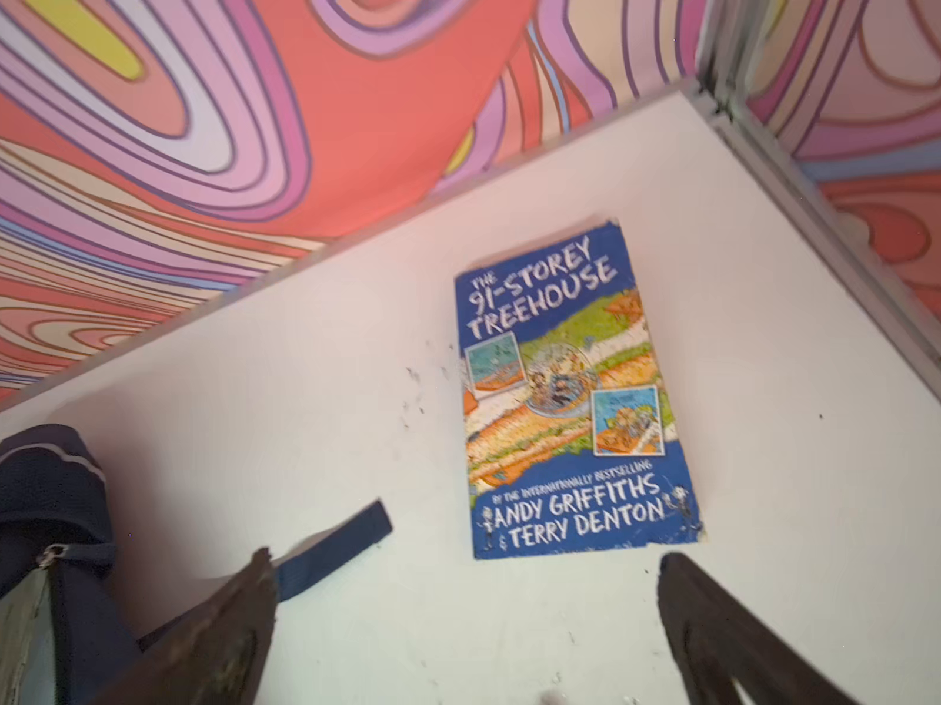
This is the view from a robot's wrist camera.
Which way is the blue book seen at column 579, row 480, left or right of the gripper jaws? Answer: right
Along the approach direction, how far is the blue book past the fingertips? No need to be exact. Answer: 0.13 m
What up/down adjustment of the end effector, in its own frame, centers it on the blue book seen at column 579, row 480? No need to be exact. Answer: down by 0.09 m
